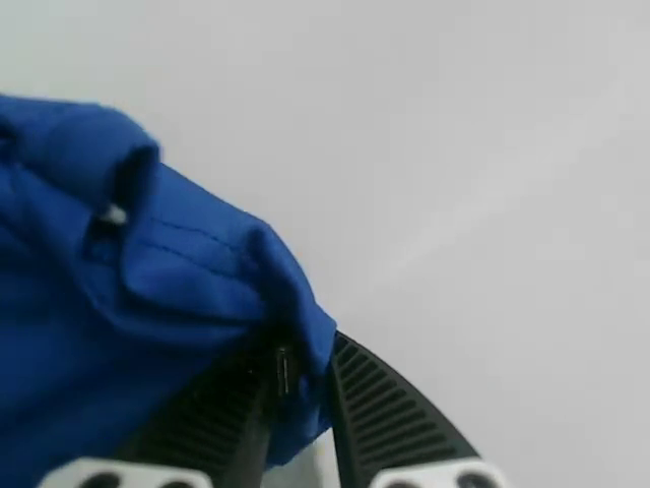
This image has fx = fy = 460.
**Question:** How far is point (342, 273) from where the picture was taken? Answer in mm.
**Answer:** Estimated at 660 millimetres.

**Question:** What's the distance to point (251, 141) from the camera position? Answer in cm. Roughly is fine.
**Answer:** Roughly 58 centimetres.

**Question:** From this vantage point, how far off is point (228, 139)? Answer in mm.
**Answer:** Depth: 575 millimetres.

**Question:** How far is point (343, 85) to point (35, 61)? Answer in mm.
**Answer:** roughly 340 millimetres

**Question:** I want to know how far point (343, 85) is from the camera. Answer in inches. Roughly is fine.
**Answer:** 23 inches or so.

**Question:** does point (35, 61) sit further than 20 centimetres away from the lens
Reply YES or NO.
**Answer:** YES.

